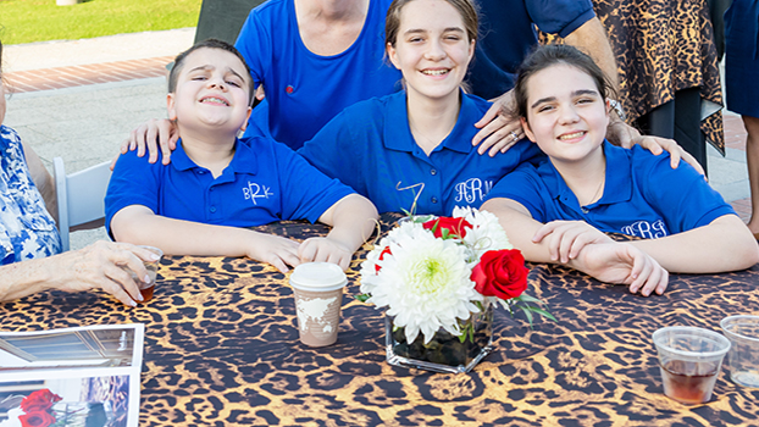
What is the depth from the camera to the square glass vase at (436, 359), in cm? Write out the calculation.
Opposite edges: (385, 347), (491, 340)
Actual size parallel to the image plane ~ 19.2 cm
Apparent size = sqrt((491 - 385)**2 + (347 - 340)**2) = 106 px
Focal length ~ 870 px
Depth = focal length * actual size / apparent size = 870 * 19.2 / 106 = 157.6 cm
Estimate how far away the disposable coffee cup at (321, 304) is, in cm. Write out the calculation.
Opposite edges: (317, 262), (317, 346)
Actual size parallel to the image plane ~ 16.1 cm
Apparent size = 346 - 262 = 84 px
Depth = focal length * actual size / apparent size = 870 * 16.1 / 84 = 166.8 cm
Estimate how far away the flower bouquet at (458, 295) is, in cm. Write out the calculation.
Opposite edges: (358, 299), (502, 227)
Actual size parallel to the image plane ~ 27.5 cm
Apparent size = sqrt((502 - 358)**2 + (299 - 227)**2) = 161 px
Depth = focal length * actual size / apparent size = 870 * 27.5 / 161 = 148.6 cm
